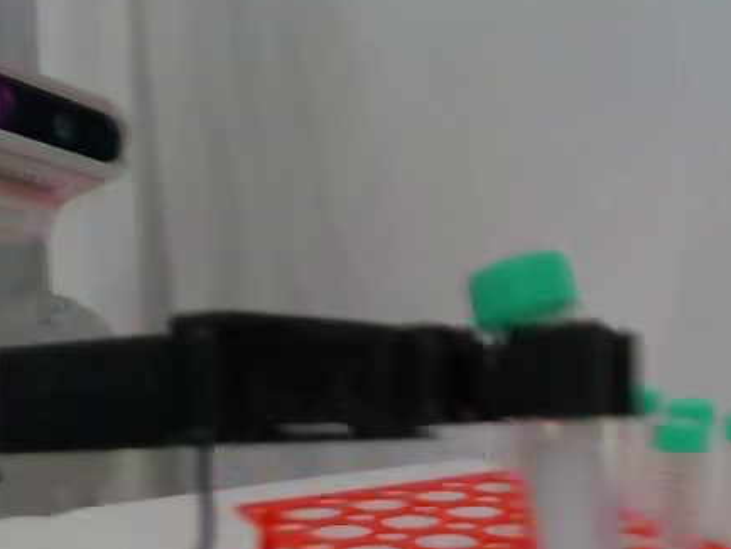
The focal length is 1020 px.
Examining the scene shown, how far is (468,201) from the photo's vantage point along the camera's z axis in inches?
31.21

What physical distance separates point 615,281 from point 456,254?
163mm

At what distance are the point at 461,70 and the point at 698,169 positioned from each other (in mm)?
242

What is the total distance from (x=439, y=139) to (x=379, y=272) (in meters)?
0.133

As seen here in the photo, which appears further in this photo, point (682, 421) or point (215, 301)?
point (215, 301)

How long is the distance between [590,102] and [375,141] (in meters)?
0.242

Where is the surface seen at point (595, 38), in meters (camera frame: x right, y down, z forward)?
(0.154, -0.158, 0.684)

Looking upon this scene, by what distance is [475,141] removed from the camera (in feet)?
2.580

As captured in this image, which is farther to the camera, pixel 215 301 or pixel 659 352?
pixel 215 301

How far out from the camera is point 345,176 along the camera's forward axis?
3.012 ft

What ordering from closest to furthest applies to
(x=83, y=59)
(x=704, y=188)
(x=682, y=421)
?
(x=682, y=421)
(x=704, y=188)
(x=83, y=59)

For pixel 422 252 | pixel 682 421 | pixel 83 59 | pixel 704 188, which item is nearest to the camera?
pixel 682 421

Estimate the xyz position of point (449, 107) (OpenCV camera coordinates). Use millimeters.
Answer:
(67, -132, 809)

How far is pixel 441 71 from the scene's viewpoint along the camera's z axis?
81.5 cm

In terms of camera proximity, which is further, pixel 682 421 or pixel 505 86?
pixel 505 86

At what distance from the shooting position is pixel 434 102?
0.822 m

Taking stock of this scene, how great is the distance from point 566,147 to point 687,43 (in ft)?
0.387

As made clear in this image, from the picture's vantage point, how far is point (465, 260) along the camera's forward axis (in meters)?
0.798

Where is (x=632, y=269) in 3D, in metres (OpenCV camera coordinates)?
(0.174, -0.004, 0.660)

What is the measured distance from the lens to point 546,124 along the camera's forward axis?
72.5cm

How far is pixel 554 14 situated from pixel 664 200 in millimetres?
165

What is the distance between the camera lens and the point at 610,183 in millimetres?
675

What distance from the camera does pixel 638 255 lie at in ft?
2.150
